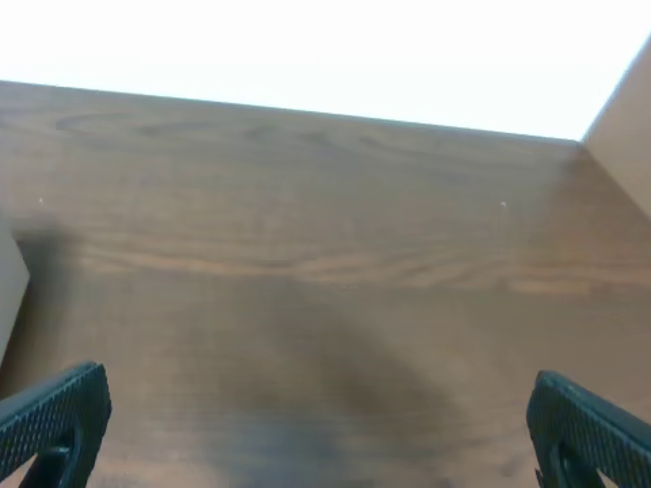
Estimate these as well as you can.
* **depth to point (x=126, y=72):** 0.61 m.
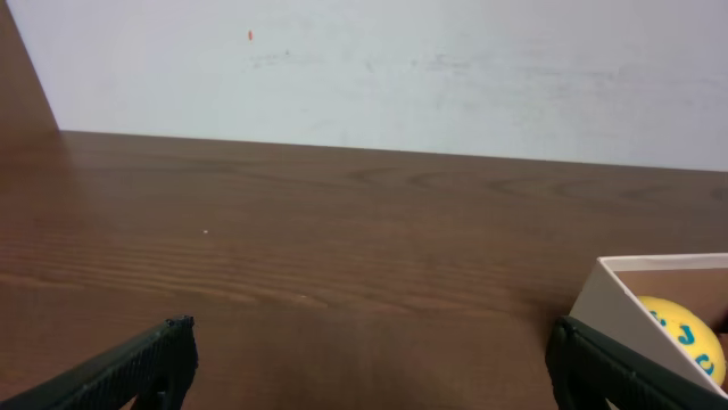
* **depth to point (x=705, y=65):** 0.53 m.
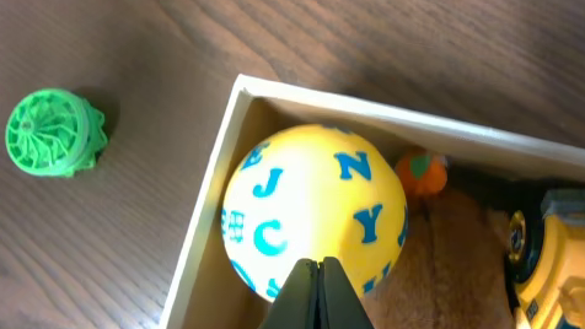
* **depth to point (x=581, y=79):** 0.21 m.
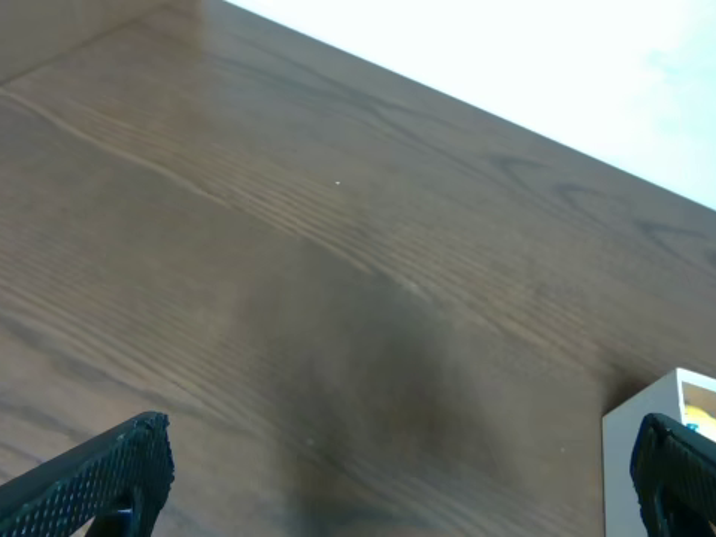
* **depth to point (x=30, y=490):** 0.07 m.
